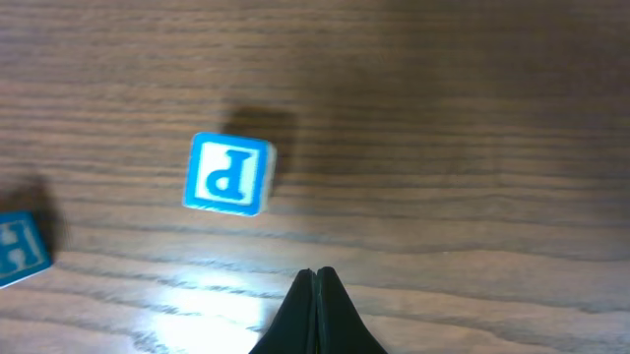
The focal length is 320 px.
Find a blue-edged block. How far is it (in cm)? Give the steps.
Position in the image: (232, 160)
Edges: (224, 213), (236, 136)
Apparent size = √((236 − 224)² + (213 − 136)²) = 78 px
True size ≈ 3.0 cm
Depth = focal length × true size ÷ apparent size = 320 × 3.0 ÷ 78 = 12.3 cm
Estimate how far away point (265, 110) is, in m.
0.15
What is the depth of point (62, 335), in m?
0.15
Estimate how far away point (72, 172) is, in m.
0.15
